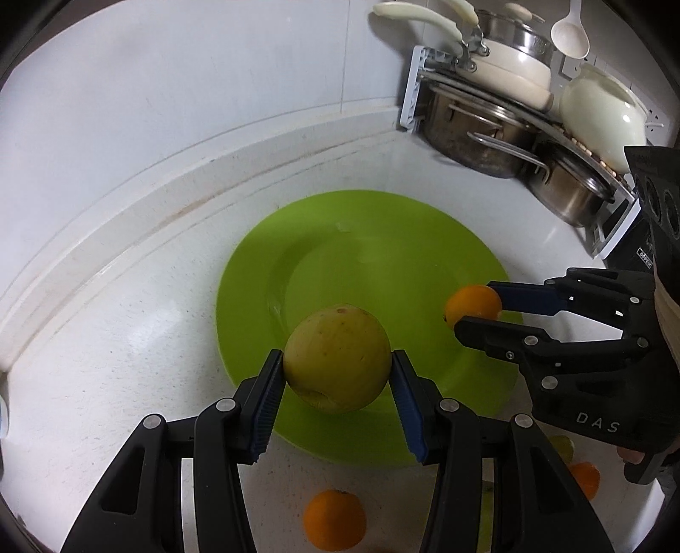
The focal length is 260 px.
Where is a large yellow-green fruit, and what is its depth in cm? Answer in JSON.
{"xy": [337, 364], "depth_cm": 9.5}
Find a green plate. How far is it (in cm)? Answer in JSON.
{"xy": [382, 264], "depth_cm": 20.2}
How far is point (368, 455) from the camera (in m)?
0.112
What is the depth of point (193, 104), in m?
0.176
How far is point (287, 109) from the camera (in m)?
0.256
